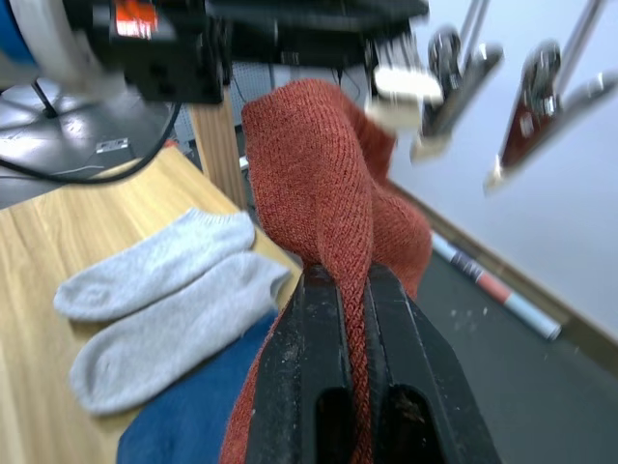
How long do you think the grey sock at pixel (157, 266) is (cm)? A rough figure will do. Don't use digits.
=> twenty centimetres
Give the 3D distance separating the grey sock at pixel (157, 266) and the blue sock at pixel (179, 429). Answer in cm. A rough figure will do. Don't use digits.
=> sixteen centimetres
closer to camera: the blue sock at pixel (179, 429) or the grey sock at pixel (157, 266)?
=> the blue sock
